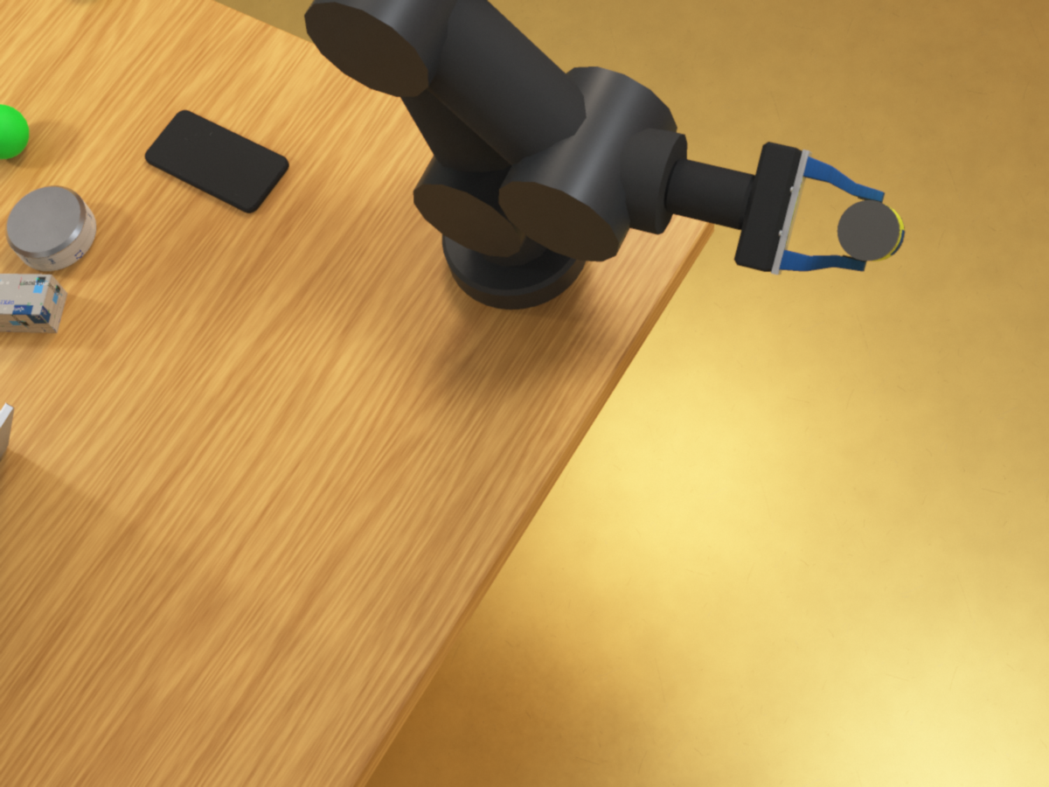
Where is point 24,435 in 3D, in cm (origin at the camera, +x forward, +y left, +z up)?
(146.4, 47.9, -4.0)

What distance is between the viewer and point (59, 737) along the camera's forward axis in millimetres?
1327

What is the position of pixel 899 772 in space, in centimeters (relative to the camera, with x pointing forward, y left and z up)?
(195.6, -48.0, -48.6)

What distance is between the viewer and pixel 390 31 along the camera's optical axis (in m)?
1.106

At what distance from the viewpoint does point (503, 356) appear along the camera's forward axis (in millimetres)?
1423

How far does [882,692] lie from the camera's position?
2.002 metres

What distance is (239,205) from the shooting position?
1.532 meters

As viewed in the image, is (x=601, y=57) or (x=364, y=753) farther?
(x=601, y=57)

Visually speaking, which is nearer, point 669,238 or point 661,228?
point 661,228

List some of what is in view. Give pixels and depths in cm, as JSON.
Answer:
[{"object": "can", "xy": [51, 228], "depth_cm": 152.1}]

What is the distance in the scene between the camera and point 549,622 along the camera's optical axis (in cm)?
211.1

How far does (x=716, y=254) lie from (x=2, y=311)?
45.89 inches

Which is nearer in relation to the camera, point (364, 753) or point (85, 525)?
point (364, 753)

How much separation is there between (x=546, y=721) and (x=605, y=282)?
0.821m

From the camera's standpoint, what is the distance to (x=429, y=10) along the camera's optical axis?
111.9 centimetres

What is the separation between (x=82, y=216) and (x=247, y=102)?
21.1 centimetres

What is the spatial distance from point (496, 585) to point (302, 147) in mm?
806

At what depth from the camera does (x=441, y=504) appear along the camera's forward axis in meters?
1.367
